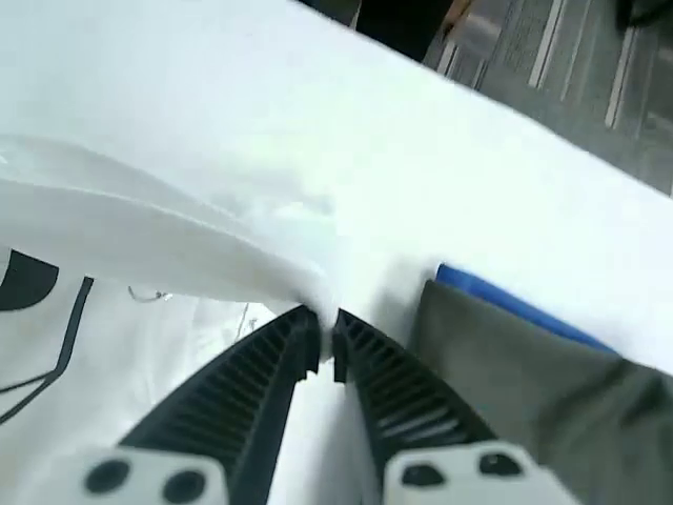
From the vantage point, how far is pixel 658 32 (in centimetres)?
139.2

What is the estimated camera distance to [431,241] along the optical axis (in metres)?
0.266

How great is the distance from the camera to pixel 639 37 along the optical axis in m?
1.369

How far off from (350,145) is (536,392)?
0.159 metres

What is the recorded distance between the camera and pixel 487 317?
228 millimetres

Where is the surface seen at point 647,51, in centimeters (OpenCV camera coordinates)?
(86.5, -58.1, 136.2)

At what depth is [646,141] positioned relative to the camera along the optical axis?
4.191 feet

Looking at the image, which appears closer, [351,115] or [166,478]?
[166,478]

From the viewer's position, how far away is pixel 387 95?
0.280 meters

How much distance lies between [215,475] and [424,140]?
0.783ft

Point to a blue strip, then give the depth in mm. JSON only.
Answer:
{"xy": [505, 300], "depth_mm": 245}

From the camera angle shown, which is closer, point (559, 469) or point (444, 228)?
point (559, 469)

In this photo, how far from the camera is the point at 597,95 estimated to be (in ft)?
4.190

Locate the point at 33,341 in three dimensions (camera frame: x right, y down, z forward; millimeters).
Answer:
(-141, 40, 215)

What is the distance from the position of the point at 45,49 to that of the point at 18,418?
18.1 cm

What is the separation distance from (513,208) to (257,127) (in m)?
0.155

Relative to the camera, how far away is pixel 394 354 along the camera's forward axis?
112 mm

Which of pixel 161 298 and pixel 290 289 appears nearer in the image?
pixel 290 289
